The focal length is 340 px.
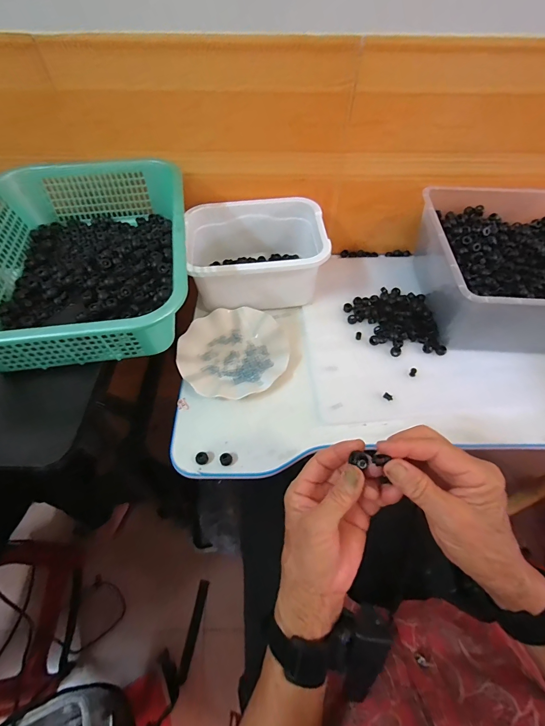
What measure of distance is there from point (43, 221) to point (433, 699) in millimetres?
825

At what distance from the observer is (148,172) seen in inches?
22.93

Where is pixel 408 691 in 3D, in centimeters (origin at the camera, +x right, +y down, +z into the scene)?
(12.2, 29.4, 30.3)

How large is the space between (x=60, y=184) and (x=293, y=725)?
2.536 feet

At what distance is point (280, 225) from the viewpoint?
2.188ft

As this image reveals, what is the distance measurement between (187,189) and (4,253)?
334mm

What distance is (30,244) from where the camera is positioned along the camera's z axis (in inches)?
22.53

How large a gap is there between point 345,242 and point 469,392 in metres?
0.381

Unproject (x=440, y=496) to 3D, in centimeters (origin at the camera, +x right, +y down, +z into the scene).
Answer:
(12.9, 10.3, 26.0)

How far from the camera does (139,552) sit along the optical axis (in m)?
0.945

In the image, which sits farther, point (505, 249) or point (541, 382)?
point (505, 249)

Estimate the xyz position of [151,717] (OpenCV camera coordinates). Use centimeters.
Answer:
(-26.2, 77.1, 73.6)

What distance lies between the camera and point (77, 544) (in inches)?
39.06

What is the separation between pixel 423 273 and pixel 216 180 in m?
0.445

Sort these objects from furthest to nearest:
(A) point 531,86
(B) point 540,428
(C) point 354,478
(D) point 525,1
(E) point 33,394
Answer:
1. (D) point 525,1
2. (A) point 531,86
3. (B) point 540,428
4. (E) point 33,394
5. (C) point 354,478

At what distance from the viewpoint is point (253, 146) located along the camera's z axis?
59.8cm

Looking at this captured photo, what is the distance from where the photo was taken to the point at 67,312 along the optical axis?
49.0cm

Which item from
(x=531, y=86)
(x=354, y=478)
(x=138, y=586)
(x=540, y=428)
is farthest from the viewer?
(x=138, y=586)

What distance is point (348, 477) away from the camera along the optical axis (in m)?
0.284

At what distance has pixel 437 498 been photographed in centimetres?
26.0

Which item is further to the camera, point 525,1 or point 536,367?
point 525,1

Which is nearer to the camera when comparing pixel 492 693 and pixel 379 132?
pixel 492 693

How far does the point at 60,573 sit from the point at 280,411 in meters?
0.827
